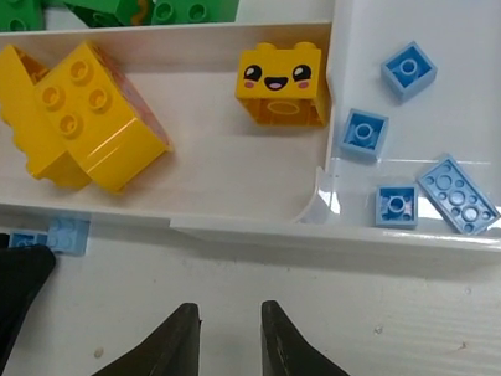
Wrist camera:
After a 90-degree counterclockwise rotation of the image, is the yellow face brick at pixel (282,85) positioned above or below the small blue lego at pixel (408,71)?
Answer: below
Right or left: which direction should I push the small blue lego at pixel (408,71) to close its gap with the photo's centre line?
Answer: left
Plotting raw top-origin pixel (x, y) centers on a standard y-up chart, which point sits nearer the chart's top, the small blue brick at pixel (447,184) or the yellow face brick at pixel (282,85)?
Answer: the small blue brick
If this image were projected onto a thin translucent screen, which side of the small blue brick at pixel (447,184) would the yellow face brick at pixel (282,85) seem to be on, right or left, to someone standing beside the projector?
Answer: left
